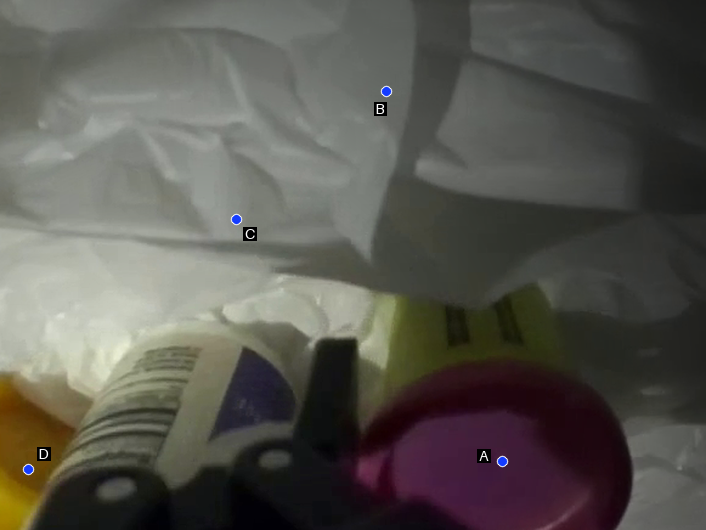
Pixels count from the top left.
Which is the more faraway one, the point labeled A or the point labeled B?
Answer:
the point labeled A
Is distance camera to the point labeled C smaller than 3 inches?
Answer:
no
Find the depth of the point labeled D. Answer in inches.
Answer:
roughly 8.2 inches
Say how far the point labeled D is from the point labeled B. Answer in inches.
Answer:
roughly 5.1 inches
